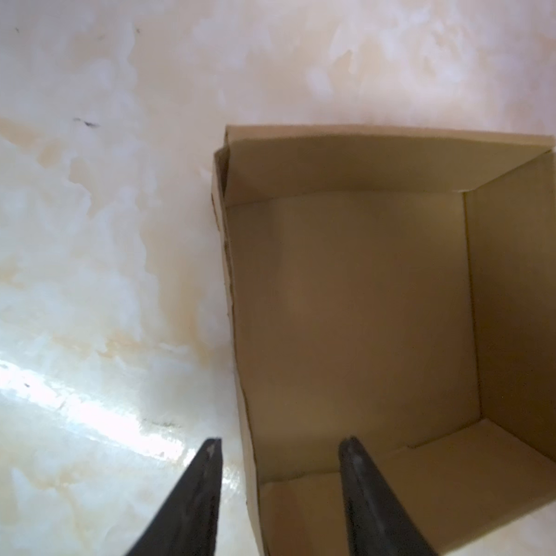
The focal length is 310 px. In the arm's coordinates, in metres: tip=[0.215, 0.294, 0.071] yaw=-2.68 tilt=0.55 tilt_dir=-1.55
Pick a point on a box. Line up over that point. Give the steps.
Box: at (478, 288)
Going straight down, the gripper lands at: (245, 391)
Error right in the image: about 0.142 m
Error up in the image: about 0.047 m
Image right, in the arm's axes = (cos(yaw), sin(yaw)) = (cos(-2.68), sin(-2.68)) = (-0.895, -0.445)
Image up, in the arm's axes = (-sin(yaw), cos(yaw)) = (0.445, -0.895)
Move = error right * image right + error up * image up = 0.142 * (-0.895, -0.445) + 0.047 * (0.445, -0.895) = (-0.106, -0.105) m
New position = tip + move = (0.215, 0.294) + (-0.106, -0.105) = (0.109, 0.189) m
Length of the move = sqrt((-0.106)^2 + (-0.105)^2) = 0.149 m
Lined up before the move (within 0.02 m)? 0.149 >= 0.02, so no
